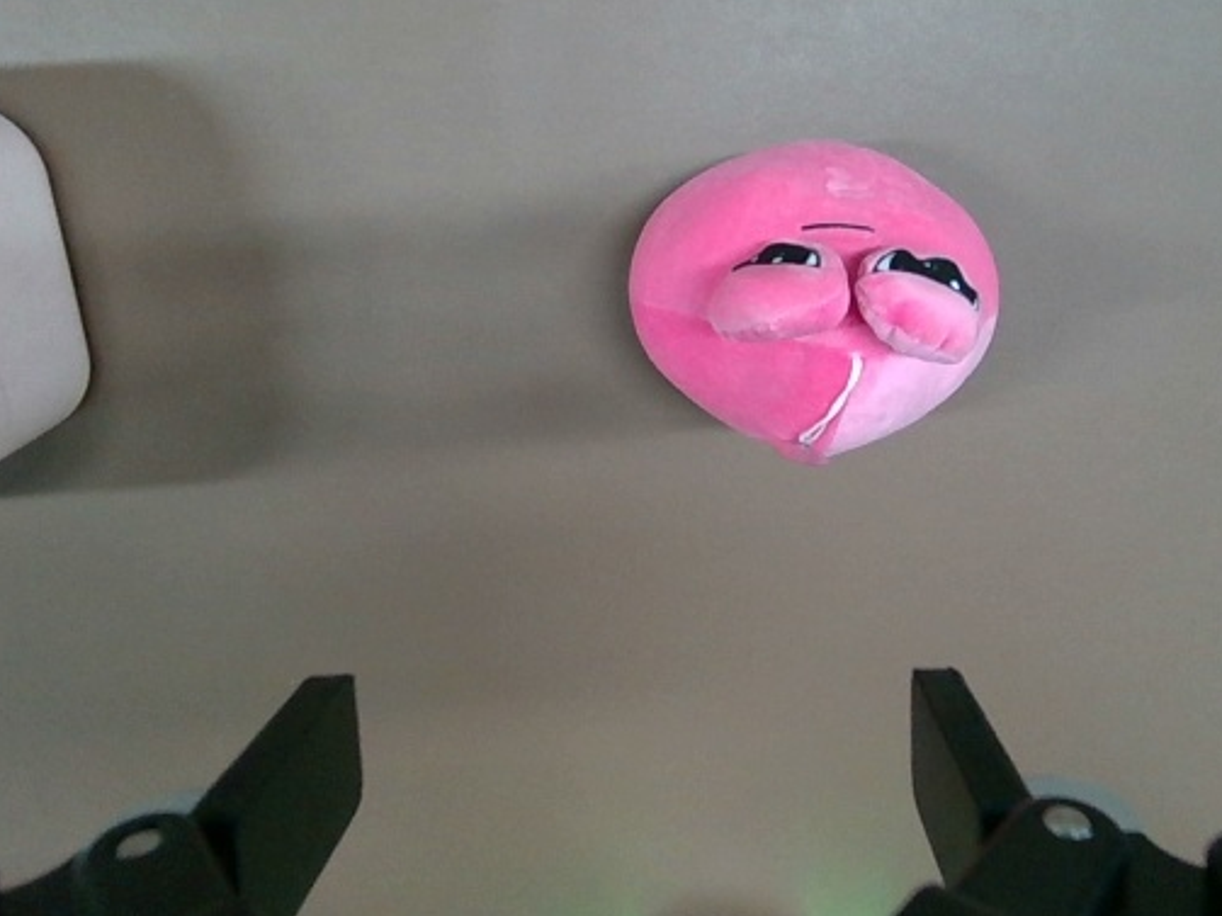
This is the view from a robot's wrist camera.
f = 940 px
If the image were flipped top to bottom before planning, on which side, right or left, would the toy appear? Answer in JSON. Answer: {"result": "right"}
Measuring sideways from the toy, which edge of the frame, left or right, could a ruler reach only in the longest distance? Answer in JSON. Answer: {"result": "left"}
